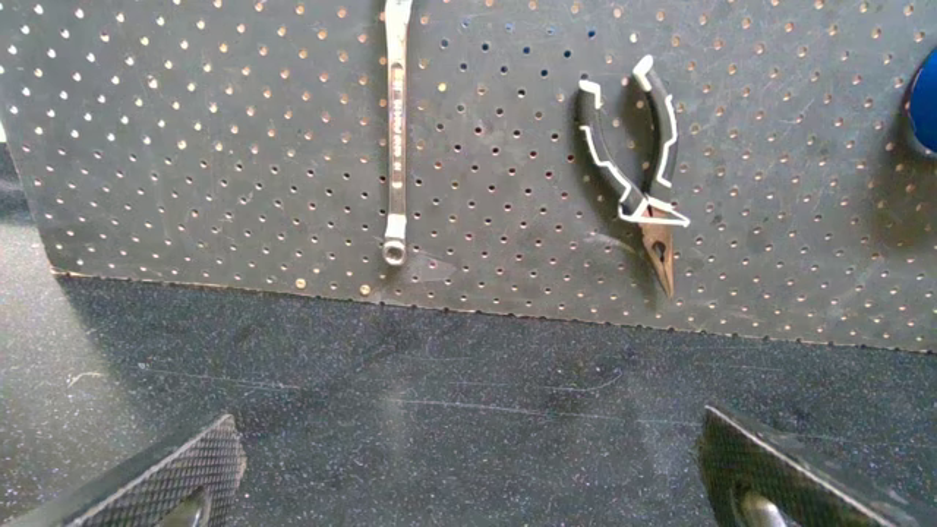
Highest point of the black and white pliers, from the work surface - 0.185 meters
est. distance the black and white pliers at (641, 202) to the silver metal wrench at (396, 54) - 0.187 meters
